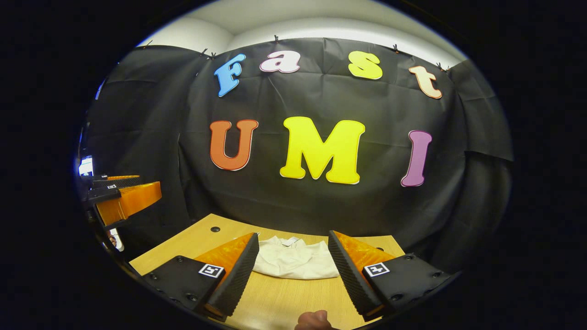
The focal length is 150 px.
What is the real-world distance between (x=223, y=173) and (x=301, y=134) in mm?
495

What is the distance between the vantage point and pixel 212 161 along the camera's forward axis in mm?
776

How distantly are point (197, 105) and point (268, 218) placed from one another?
0.955 meters

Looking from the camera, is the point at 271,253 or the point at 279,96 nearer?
the point at 271,253

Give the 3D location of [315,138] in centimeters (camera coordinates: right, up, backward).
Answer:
(9.7, 15.7, -65.6)

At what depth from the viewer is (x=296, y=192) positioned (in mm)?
688

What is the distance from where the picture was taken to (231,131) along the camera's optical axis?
2.444ft

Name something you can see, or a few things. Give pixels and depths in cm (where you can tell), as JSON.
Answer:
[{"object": "white cloth garment", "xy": [295, 261], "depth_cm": 48.6}, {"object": "light wood-grain tabletop", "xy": [293, 298]}]

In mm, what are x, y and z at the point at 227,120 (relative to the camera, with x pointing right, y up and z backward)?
(-387, 318, -747)

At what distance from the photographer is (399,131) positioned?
59.0 cm

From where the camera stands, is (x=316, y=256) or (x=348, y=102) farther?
(x=348, y=102)

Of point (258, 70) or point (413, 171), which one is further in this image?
point (258, 70)

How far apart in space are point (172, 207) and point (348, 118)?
1.220 metres

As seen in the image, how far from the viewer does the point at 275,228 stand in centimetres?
74.1

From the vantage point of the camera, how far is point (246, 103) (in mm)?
727

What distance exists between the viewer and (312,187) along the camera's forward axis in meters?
0.672

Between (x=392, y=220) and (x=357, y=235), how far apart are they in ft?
0.722

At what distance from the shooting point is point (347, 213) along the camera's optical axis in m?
0.666
